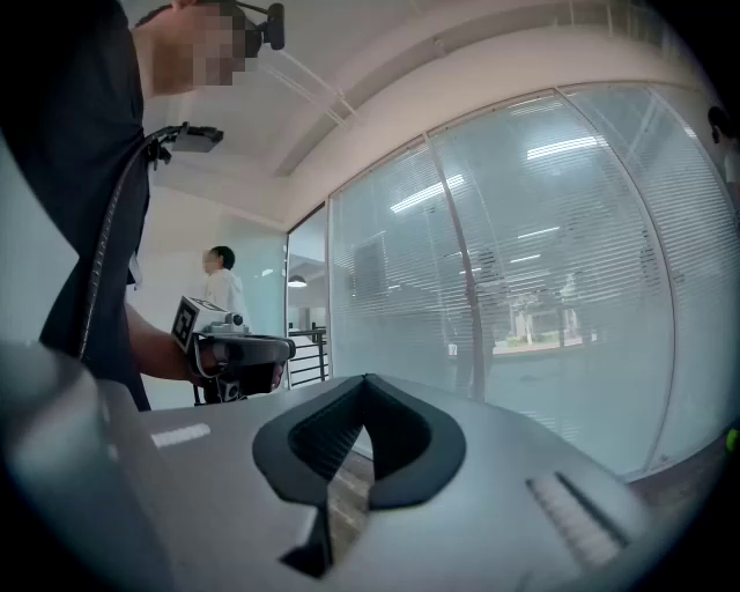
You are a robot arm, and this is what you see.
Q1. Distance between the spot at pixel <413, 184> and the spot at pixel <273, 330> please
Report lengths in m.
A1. 2.09 meters.

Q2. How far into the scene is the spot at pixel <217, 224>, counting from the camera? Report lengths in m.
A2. 1.63 meters.

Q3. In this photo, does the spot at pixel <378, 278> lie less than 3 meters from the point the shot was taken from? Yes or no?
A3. Yes.

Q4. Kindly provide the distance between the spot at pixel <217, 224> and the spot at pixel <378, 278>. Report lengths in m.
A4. 2.00 meters.

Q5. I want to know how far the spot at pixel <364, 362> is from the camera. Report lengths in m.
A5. 1.19 meters.

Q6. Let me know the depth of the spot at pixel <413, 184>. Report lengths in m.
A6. 1.13 meters.

